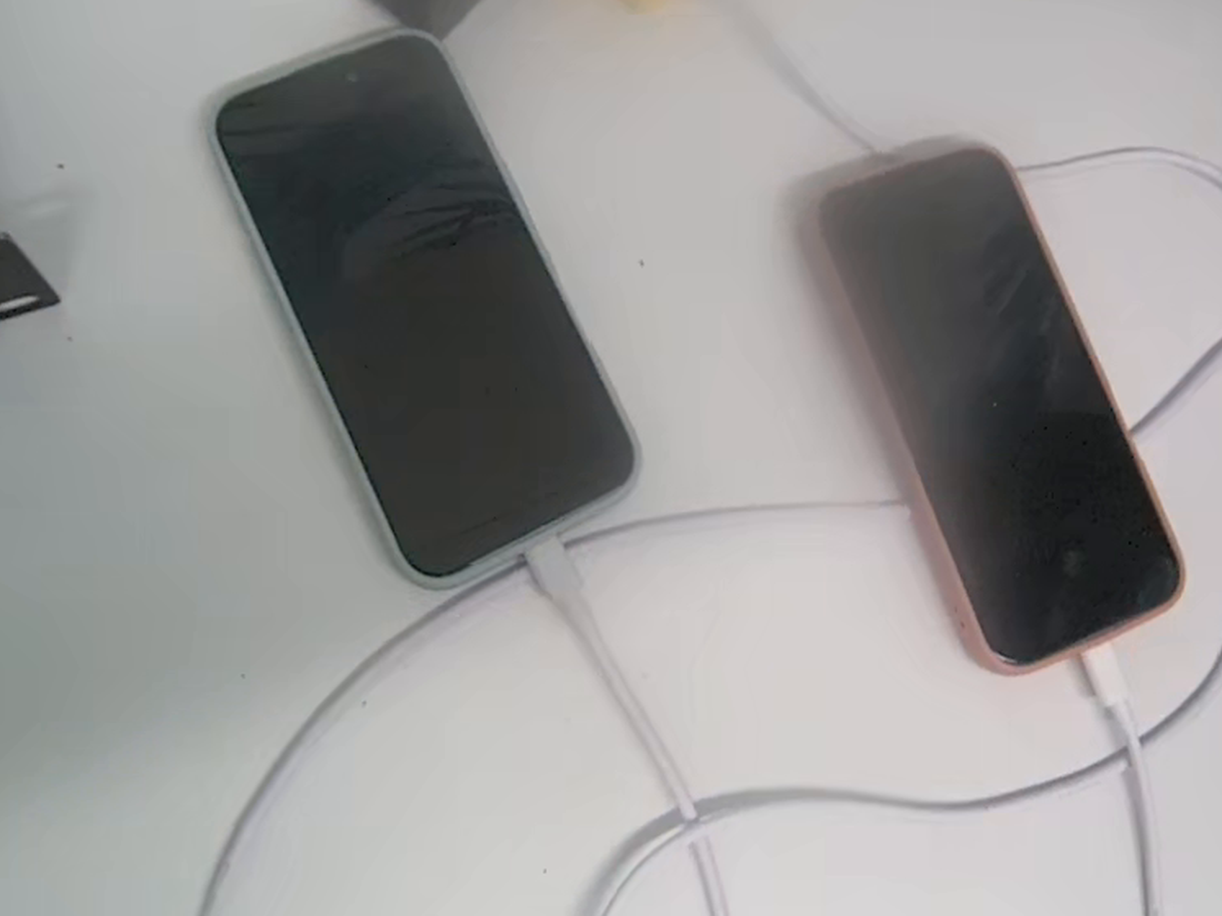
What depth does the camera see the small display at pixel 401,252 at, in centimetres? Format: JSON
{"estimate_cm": 31.2}

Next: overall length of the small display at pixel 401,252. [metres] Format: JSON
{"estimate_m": 0.145}

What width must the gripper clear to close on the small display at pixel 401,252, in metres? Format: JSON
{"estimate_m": 0.070}

